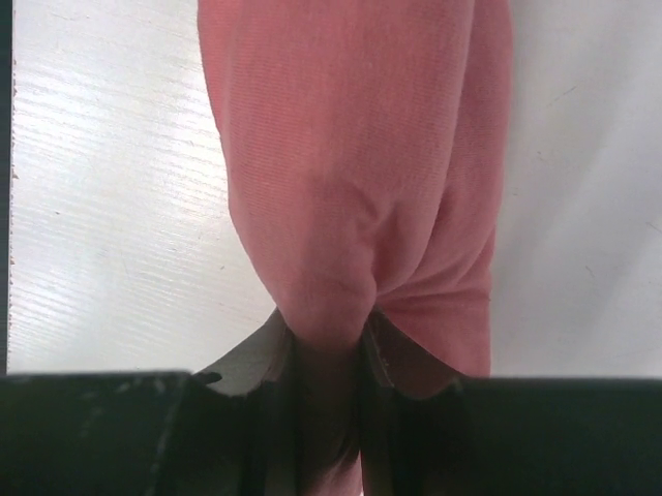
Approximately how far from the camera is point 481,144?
0.115 meters

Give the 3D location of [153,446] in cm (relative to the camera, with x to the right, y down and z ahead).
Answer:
(-1.3, 1.5, 3.0)

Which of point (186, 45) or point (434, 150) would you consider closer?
point (434, 150)

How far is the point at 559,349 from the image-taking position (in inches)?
6.96

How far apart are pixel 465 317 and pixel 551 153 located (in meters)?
0.070

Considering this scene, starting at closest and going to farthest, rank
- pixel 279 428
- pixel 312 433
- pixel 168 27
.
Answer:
pixel 279 428, pixel 312 433, pixel 168 27

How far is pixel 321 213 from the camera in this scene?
0.297 ft

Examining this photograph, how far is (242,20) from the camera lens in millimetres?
86

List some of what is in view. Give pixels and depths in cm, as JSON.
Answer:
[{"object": "t-shirt", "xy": [352, 175], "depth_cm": 8.9}]

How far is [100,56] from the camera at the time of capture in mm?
158

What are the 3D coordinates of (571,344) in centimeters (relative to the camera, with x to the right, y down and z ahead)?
(10.5, 4.0, 17.5)

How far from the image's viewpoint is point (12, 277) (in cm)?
19.9

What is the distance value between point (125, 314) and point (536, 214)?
0.193m

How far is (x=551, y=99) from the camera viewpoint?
144mm

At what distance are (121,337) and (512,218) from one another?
0.192 meters

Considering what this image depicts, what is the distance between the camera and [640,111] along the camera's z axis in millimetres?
142

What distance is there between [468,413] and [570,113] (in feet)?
0.491

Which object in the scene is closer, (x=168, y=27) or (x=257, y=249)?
(x=257, y=249)
